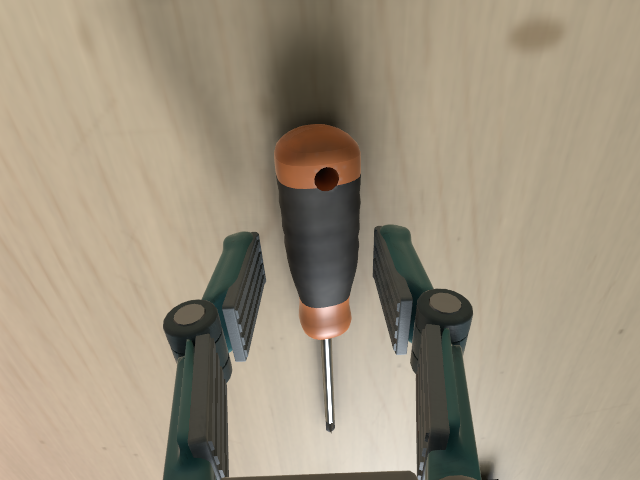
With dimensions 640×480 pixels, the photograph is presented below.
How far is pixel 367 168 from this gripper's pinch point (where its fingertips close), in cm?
5.4

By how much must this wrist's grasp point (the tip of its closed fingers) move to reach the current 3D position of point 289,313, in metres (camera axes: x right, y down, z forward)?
(-0.016, 0.028, 0.062)

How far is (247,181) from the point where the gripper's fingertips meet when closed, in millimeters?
55

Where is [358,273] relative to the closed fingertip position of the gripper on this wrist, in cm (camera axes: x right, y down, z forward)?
(2.1, 0.5, 5.0)

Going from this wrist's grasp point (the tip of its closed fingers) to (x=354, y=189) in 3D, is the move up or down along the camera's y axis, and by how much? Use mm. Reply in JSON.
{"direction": "up", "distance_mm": 32}

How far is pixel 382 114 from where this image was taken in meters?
0.15

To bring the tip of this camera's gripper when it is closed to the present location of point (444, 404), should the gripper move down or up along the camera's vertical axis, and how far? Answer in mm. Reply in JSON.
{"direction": "down", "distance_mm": 22}

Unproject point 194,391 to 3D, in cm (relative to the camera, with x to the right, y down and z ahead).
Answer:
(-2.8, 3.4, 8.1)

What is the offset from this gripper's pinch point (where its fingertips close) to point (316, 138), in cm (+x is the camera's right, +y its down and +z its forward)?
(-0.1, -4.8, -1.1)

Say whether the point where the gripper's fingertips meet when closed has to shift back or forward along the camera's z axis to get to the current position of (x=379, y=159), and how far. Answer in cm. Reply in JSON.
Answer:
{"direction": "forward", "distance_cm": 2.0}

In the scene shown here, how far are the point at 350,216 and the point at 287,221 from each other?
0.02 metres

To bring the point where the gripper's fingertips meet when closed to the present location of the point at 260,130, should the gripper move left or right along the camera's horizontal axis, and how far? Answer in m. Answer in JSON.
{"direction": "left", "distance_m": 0.024}

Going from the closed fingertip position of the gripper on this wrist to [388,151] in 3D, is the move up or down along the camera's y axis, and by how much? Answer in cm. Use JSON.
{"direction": "up", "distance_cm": 5.1}

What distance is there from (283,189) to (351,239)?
0.03m

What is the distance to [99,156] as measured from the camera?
0.494ft

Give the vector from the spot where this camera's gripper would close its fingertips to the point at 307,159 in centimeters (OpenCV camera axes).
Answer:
(-0.4, -4.0, -1.4)

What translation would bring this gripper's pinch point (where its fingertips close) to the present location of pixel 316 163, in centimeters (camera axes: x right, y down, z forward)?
(0.0, -3.9, -1.3)

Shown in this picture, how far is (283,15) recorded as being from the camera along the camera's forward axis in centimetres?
12.8

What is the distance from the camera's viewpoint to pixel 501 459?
28.1 cm

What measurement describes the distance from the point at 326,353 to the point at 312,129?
120mm
